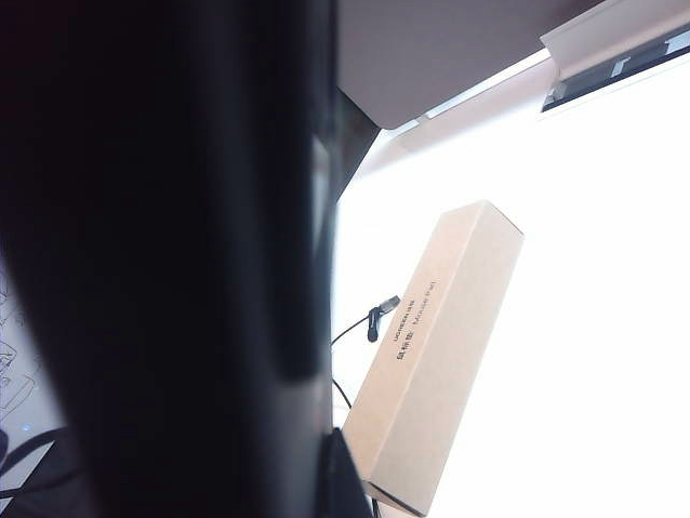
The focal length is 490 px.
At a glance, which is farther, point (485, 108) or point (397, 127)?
point (397, 127)

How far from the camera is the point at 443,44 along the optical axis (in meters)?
0.784

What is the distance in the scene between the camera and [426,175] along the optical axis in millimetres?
815

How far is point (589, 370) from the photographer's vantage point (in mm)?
369

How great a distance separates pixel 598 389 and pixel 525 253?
182mm

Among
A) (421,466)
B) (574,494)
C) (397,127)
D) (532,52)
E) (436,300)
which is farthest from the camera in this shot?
(397,127)

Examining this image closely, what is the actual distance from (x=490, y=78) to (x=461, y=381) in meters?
0.589

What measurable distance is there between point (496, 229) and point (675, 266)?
0.542ft

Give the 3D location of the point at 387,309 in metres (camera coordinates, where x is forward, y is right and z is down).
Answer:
(0.639, 0.056, 0.066)

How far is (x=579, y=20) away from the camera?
62.0cm

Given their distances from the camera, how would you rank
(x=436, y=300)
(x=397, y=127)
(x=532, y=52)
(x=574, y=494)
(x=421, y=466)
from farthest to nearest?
(x=397, y=127), (x=532, y=52), (x=436, y=300), (x=421, y=466), (x=574, y=494)

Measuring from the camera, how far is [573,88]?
2.085 feet

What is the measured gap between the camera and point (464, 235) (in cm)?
48.7

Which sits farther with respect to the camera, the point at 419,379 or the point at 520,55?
the point at 520,55

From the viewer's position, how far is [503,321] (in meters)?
0.470

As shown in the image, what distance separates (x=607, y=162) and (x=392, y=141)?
0.619 metres

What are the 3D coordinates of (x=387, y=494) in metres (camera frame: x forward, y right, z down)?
(0.386, 0.033, 0.184)

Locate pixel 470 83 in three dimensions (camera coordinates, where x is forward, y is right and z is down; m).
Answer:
(0.831, 0.213, -0.297)

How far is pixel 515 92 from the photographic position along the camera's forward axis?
756 mm

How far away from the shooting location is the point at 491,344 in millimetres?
464

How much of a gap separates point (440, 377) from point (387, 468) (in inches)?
3.52

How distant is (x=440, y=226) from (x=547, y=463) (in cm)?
26.2
